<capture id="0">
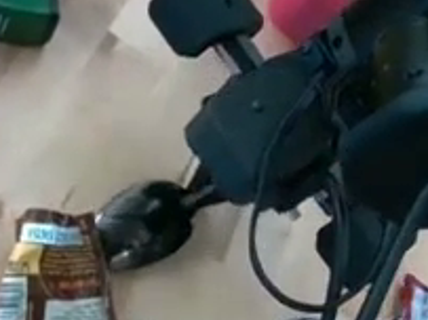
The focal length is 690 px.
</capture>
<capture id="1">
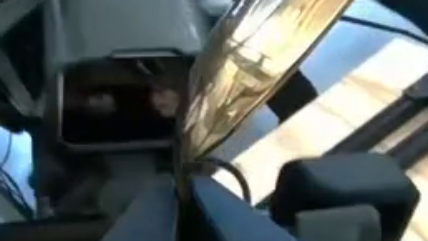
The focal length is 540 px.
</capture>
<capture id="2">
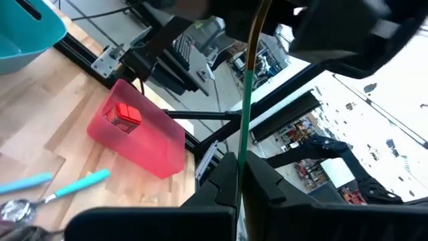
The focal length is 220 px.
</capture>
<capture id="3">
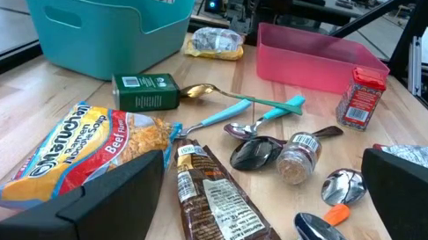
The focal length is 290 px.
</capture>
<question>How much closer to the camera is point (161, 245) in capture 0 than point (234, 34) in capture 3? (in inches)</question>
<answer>9.0 inches</answer>
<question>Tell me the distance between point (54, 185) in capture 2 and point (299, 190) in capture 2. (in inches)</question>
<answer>16.9 inches</answer>
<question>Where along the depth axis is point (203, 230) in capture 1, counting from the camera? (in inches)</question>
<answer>3.4 inches</answer>
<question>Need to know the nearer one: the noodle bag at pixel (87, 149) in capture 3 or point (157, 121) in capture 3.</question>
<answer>The noodle bag at pixel (87, 149) in capture 3</answer>
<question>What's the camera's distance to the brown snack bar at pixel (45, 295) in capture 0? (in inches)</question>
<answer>13.2 inches</answer>
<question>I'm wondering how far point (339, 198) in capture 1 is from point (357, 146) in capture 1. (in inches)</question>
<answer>19.0 inches</answer>
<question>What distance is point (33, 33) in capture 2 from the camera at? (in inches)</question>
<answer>17.5 inches</answer>
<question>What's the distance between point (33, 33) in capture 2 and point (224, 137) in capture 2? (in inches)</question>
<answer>23.0 inches</answer>
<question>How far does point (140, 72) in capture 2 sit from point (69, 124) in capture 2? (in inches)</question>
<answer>8.9 inches</answer>
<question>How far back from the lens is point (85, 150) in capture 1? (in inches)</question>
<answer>6.7 inches</answer>
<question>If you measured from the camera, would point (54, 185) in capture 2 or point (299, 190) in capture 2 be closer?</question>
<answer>Point (299, 190) in capture 2</answer>
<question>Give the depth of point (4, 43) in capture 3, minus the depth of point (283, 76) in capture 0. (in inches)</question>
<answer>85.9 inches</answer>
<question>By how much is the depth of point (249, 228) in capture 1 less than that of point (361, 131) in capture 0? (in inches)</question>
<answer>6.5 inches</answer>
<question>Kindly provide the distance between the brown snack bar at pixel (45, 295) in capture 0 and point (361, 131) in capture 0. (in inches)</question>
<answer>7.0 inches</answer>
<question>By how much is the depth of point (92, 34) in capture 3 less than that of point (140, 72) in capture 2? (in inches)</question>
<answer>8.0 inches</answer>
